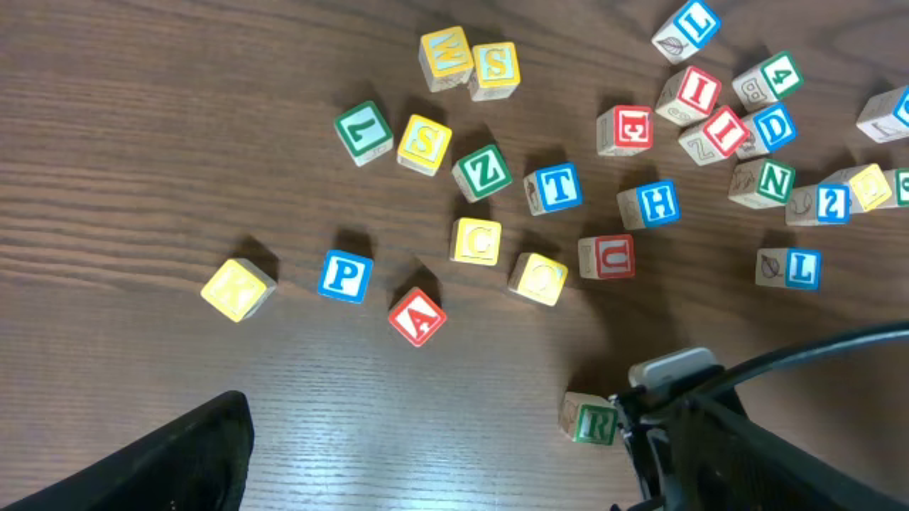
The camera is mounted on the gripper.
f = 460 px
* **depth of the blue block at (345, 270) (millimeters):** 307
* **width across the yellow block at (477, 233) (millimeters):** 32
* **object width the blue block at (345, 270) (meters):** 0.03
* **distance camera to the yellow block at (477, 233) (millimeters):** 319
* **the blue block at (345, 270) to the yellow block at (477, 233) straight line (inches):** 4
